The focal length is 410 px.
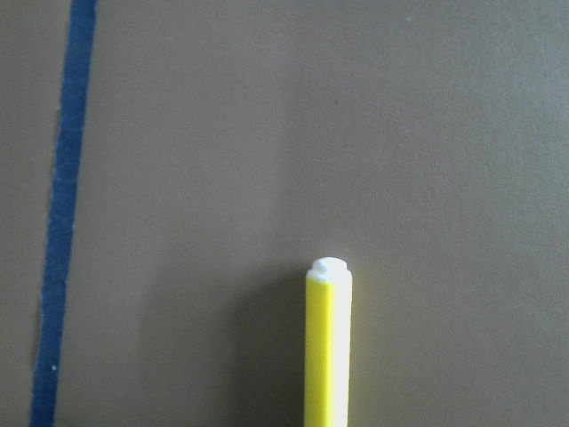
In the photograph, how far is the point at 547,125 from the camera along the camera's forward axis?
0.481ft

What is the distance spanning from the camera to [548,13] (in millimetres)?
144

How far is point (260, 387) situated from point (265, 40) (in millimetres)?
129

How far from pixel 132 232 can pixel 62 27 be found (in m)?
0.08

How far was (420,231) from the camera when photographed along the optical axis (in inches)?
5.94

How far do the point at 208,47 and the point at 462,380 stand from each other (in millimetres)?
155

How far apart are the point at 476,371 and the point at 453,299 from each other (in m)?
0.03

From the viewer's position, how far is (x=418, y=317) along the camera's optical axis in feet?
0.50

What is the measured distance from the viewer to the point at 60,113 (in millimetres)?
153

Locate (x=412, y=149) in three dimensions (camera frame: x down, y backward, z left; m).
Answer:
(-0.023, -0.149, -0.046)

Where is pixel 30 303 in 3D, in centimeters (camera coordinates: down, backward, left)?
(3.5, -15.8, 9.8)

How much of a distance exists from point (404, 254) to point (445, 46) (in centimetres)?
7.6

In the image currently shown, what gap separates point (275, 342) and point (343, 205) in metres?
0.06

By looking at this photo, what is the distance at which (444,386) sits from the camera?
0.15 metres

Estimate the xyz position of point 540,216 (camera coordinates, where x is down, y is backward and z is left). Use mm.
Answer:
(2, -149, -92)

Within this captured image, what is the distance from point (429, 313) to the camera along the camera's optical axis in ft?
0.50

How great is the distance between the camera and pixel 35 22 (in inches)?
5.95

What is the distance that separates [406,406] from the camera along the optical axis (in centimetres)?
15.5
